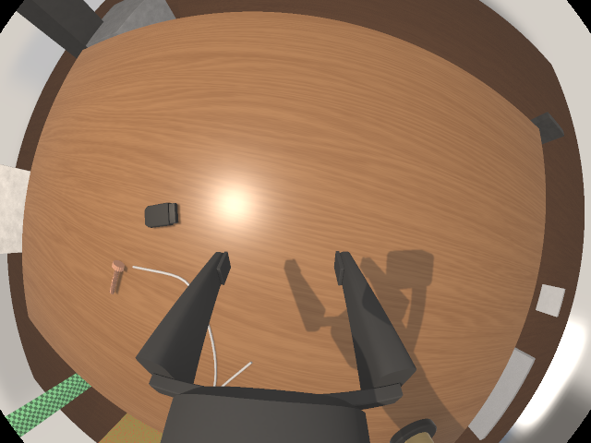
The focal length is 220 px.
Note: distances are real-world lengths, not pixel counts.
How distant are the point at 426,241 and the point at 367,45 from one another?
0.975 feet

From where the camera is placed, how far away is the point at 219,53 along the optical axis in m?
0.247

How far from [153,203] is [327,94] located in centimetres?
26.2

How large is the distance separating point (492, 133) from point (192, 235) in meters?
0.480

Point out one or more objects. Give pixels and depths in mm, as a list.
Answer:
- bolt (117, 268): 222 mm
- plug (161, 215): 228 mm

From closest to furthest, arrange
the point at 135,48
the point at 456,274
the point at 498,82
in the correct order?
the point at 456,274, the point at 135,48, the point at 498,82

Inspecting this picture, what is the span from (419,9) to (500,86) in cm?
115.0

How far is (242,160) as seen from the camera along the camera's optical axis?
240 millimetres

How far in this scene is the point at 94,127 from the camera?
0.813ft

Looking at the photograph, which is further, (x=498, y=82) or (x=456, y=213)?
(x=498, y=82)

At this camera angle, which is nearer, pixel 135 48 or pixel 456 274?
pixel 456 274

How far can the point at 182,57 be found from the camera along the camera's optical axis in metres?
0.248

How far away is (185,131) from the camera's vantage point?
0.243m

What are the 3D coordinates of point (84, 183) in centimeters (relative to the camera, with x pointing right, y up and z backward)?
(-36.2, 6.6, -24.4)

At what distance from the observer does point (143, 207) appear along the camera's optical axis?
0.789 ft

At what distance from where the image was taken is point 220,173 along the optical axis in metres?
0.240

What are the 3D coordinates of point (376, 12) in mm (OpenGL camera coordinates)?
(727, 1883, -1216)

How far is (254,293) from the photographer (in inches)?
9.26
